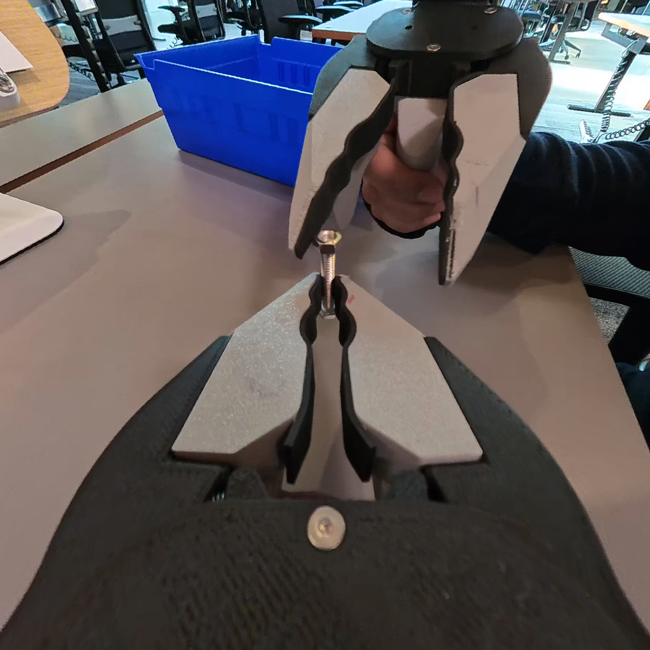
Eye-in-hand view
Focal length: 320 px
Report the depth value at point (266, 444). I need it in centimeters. 6.9
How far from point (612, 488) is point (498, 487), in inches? 6.6
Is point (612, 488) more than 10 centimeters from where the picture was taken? Yes
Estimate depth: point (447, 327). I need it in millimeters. 236
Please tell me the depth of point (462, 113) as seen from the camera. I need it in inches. 4.7
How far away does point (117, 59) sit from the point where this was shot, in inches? 85.3
